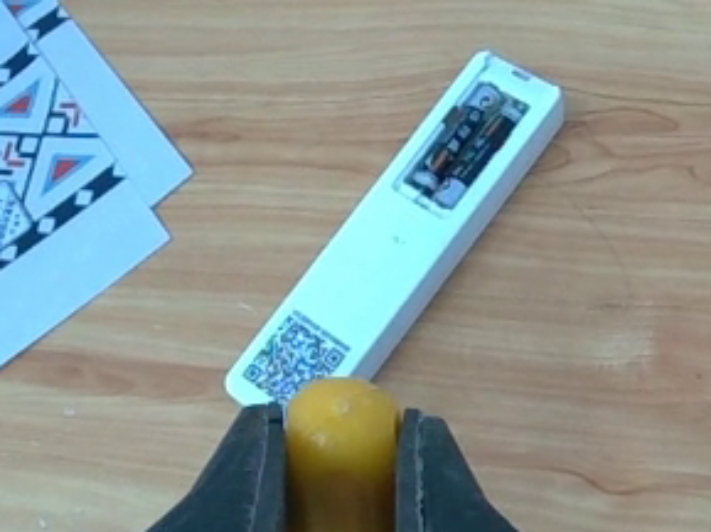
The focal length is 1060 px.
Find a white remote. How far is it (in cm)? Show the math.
Location: (343, 318)
Opposite edges: (355, 212), (442, 280)
Apparent size = √((442 − 355)² + (280 − 212)²) = 110 px
True size ≈ 3.7 cm
Distance from the camera = focal length × true size / apparent size = 1060 × 3.7 / 110 = 35.7 cm
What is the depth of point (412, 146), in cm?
36.1
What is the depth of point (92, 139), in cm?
42.0
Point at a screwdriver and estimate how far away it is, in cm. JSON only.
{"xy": [343, 410], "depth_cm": 13.2}
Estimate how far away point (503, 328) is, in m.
0.352
